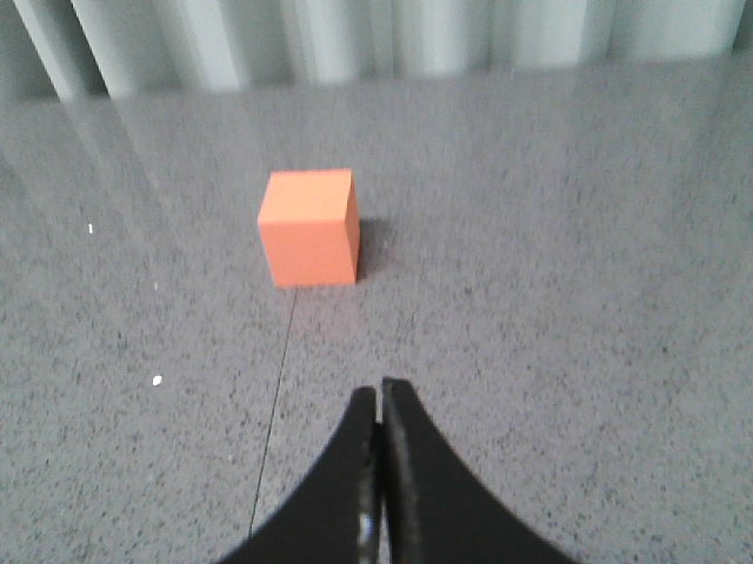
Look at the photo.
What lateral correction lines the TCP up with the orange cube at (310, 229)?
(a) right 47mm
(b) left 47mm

(b)

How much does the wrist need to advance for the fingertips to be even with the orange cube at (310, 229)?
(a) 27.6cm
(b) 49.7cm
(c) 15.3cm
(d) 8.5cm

(a)

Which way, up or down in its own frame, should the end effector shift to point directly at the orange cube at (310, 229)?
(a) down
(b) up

(a)

